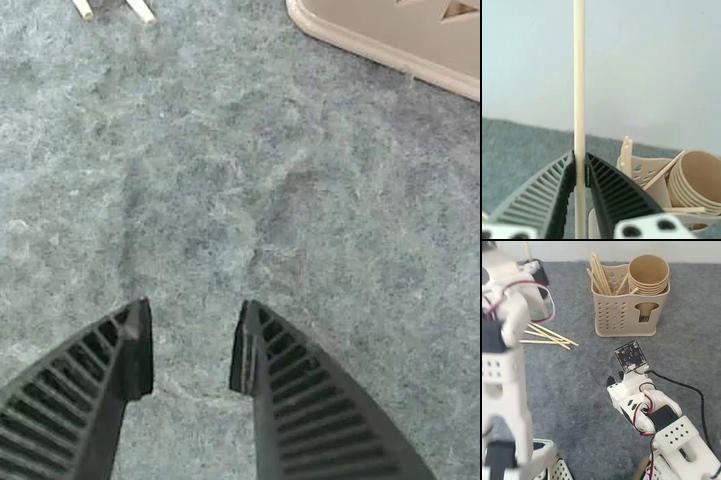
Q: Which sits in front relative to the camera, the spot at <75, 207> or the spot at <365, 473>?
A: spot at <365, 473>
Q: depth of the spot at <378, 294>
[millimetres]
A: 207
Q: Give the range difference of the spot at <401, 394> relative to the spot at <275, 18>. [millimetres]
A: -46
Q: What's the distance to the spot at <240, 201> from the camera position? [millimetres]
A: 216
